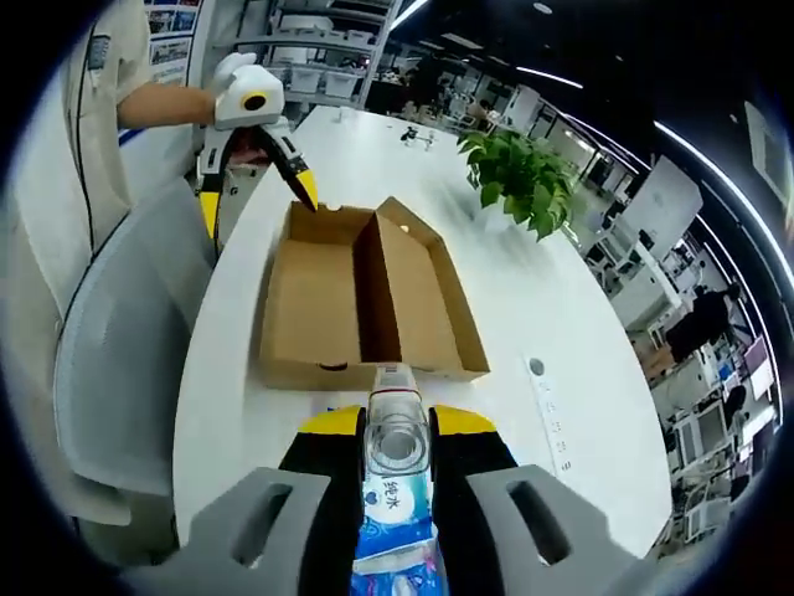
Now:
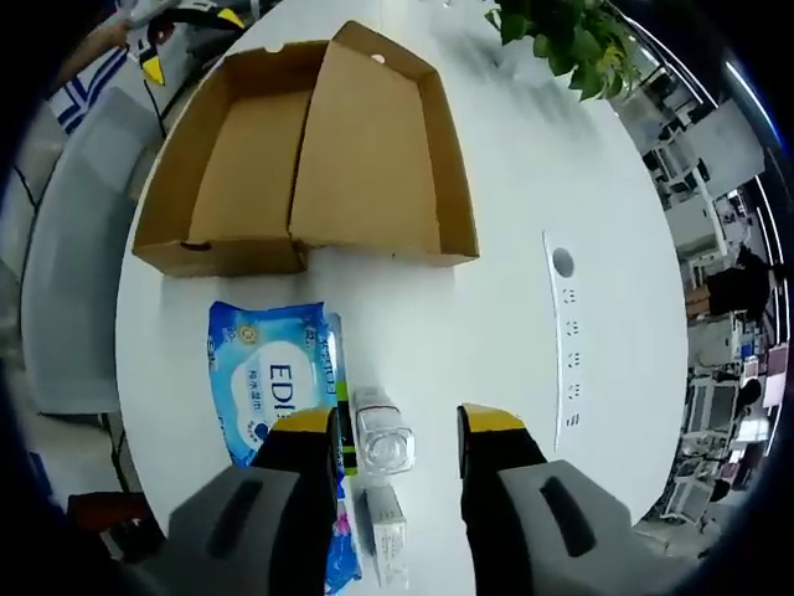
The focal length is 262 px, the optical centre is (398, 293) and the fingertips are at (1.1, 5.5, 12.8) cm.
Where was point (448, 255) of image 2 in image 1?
[468, 372]
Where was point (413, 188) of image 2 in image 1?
[442, 328]
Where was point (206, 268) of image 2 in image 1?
[306, 383]
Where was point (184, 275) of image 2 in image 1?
[281, 387]
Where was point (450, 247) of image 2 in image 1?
[469, 366]
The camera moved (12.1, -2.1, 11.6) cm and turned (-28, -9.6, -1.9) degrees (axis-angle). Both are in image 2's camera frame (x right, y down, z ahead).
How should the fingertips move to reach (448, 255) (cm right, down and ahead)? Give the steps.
Match in image 1: (468, 372)
Lens distortion: too large to triangulate
Estimated depth ~ 21.2 cm
Right of the camera = (x - centre x) * depth / focal length = (448 - 398) * 21.2 / 262 = 4.0 cm
Down from the camera = (y - centre y) * depth / focal length = (255 - 293) * 21.2 / 262 = -3.1 cm
Offset = (right, down, depth) - fingertips = (4.0, -3.1, 21.2) - (1.1, 5.5, 12.8) = (2.9, -8.6, 8.4) cm
Would the fingertips close on that exact spot? no
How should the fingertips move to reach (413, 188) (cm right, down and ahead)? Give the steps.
Match in image 1: (442, 328)
Lens distortion: small
Without the rotation = (442, 328) rotated by (28, 9.6, 1.9) degrees = (495, 196)
Parallax in x = 495 - 413 = 82 px
Pixels from centre = 495 - 398 = 97 px
Depth = (focal length * move right - pixels from centre * move ahead) / parallax = (262 * 12.1 - 97 * 11.6) / 82 = (3170.2 - 1125.2) / 82 = 2045 / 82 = 24.9 cm
Right of the camera ~ 1.6 cm
Down from the camera ~ -10.6 cm
Offset = (right, down, depth) - fingertips = (1.6, -10.6, 24.9) - (1.1, 5.5, 12.8) = (0.5, -16.1, 12.1) cm
Would the fingertips close on that exact spot? no
